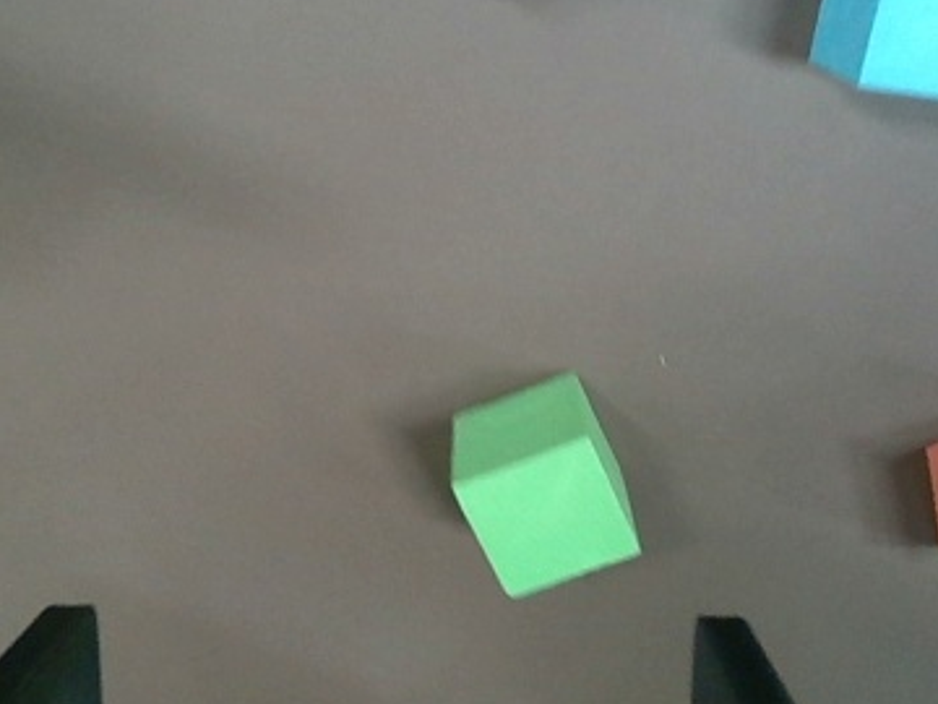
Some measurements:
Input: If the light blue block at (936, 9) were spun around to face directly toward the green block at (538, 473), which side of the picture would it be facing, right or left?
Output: left
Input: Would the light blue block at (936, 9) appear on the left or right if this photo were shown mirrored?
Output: left
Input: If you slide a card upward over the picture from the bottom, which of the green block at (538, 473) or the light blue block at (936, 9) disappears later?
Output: the light blue block
